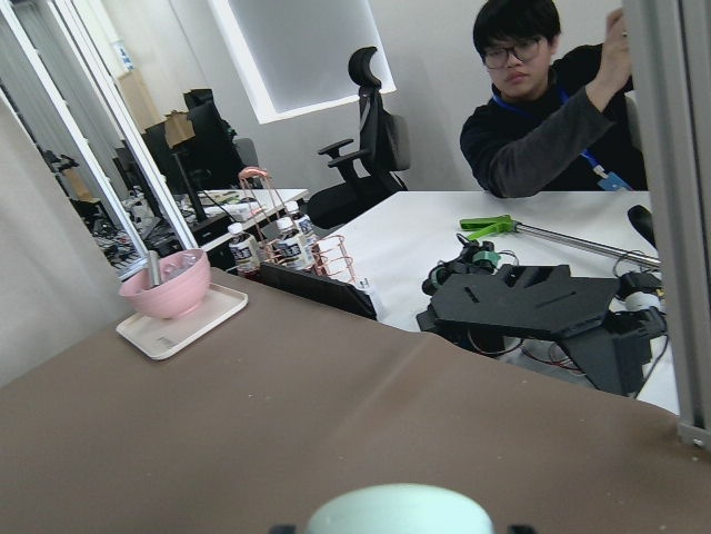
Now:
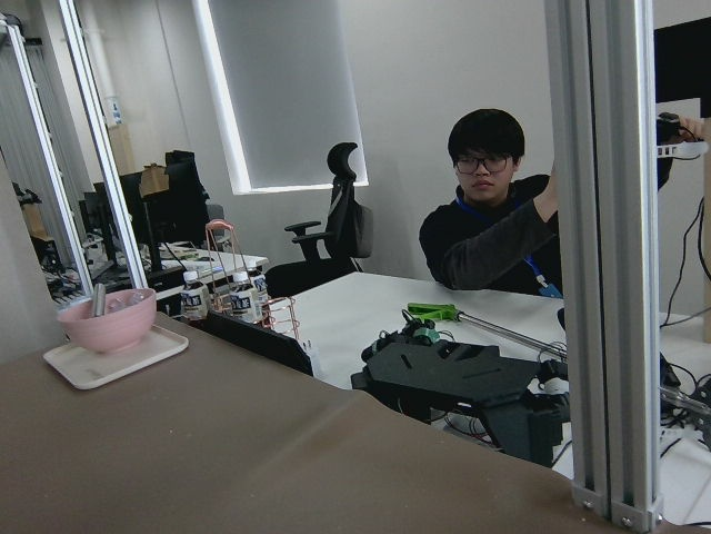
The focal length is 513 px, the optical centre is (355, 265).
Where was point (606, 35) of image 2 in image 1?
out of view
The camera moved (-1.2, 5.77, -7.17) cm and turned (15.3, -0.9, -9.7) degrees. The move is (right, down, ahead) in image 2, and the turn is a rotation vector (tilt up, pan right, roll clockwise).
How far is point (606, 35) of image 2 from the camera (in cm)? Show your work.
Match in image 1: out of view, so can't triangulate
Estimated depth ≈ 35.7 cm
